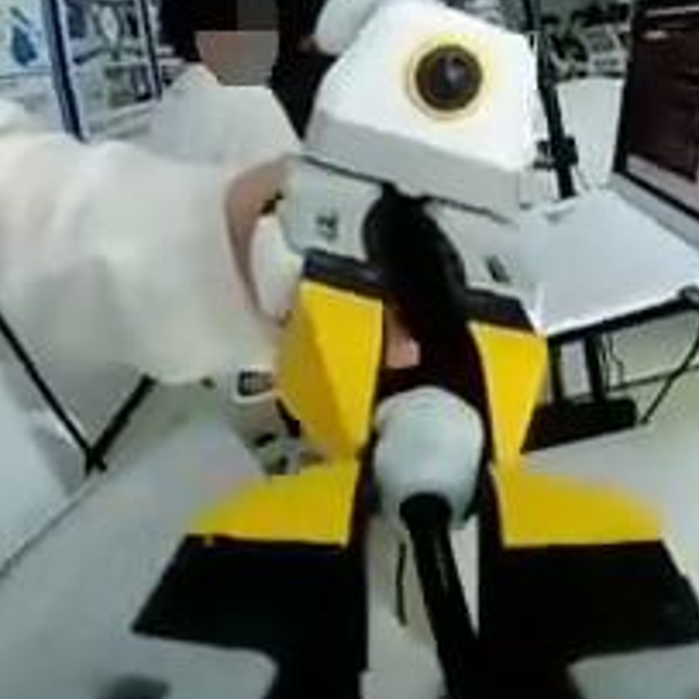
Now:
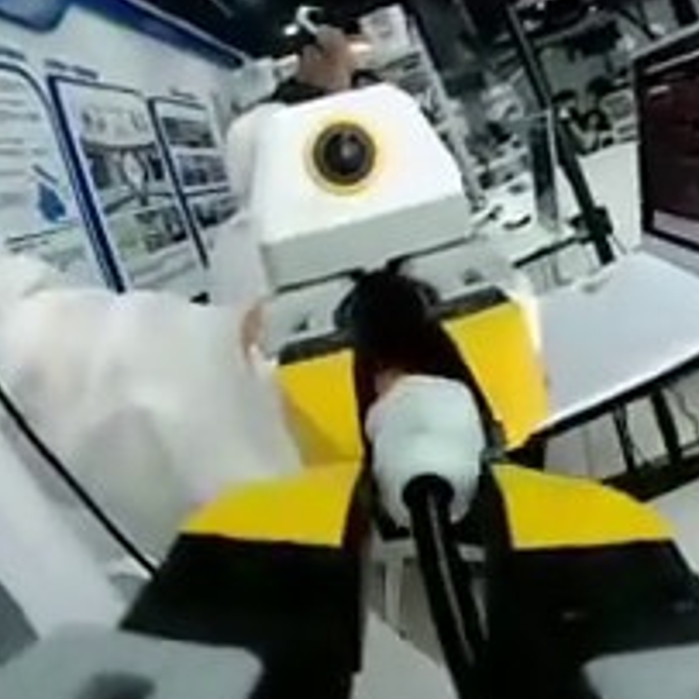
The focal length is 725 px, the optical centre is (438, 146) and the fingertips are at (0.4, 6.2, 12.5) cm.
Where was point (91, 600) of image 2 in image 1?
[16, 464]
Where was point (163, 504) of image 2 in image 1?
[103, 360]
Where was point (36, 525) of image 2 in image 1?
out of view
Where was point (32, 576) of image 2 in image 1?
out of view
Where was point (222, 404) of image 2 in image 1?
[184, 264]
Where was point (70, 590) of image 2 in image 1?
out of view
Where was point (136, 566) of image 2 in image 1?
[57, 423]
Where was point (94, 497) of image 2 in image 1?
[27, 348]
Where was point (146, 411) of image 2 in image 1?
[105, 264]
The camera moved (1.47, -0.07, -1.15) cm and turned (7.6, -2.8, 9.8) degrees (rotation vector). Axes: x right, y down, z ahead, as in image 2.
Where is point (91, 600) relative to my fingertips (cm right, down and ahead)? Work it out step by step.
Match in image 1: (16, 464)
Lens distortion: too large to triangulate
Depth ≈ 23.7 cm
Right of the camera ≈ -14.7 cm
Down from the camera ≈ 19.3 cm
Offset = (right, down, depth) - fingertips = (-14.7, 19.3, 23.7) - (0.4, 6.2, 12.5) = (-15.1, 13.1, 11.2) cm
If I closed now, would that point be between the fingertips? no
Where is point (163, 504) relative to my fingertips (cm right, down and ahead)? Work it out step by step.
Match in image 1: (103, 360)
Lens distortion: too large to triangulate
Depth ≈ 29.9 cm
Right of the camera ≈ -13.2 cm
Down from the camera ≈ 17.2 cm
Offset = (right, down, depth) - fingertips = (-13.2, 17.2, 29.9) - (0.4, 6.2, 12.5) = (-13.6, 11.0, 17.4) cm
If I closed now, would that point be between the fingertips? no
